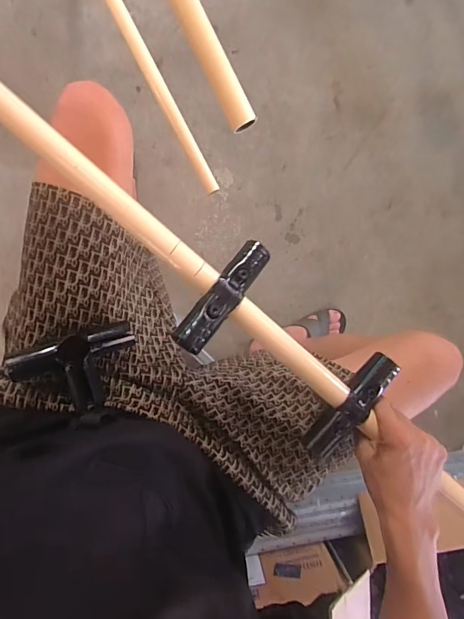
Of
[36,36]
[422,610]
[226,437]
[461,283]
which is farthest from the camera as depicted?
[461,283]

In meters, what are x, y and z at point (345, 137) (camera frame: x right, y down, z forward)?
(0.273, -0.415, 0.981)

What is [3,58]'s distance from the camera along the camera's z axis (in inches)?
34.60

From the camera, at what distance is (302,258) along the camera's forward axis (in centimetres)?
102.0

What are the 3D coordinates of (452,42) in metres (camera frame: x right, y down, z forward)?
(0.572, -0.693, 1.054)

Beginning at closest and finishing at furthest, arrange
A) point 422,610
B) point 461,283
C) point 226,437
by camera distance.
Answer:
point 422,610 → point 226,437 → point 461,283

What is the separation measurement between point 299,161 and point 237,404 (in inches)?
27.23

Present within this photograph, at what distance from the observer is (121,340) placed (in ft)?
1.533

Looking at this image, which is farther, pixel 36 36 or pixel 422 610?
pixel 36 36

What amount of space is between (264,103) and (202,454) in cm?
85.4

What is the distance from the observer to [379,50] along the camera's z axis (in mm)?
971

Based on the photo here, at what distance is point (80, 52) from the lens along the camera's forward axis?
901 mm

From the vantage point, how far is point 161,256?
39.4 cm

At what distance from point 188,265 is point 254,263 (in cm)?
7.0

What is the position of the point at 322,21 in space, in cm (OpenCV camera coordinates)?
(21.0, -66.9, 94.2)

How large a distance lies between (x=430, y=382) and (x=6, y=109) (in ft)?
1.882

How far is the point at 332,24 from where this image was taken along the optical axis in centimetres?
94.6

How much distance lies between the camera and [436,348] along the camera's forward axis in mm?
544

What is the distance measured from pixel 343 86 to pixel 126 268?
791mm

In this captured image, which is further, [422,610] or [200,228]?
[200,228]

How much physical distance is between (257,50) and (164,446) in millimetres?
917

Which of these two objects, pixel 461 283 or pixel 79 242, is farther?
pixel 461 283

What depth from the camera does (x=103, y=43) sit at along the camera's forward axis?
901 mm
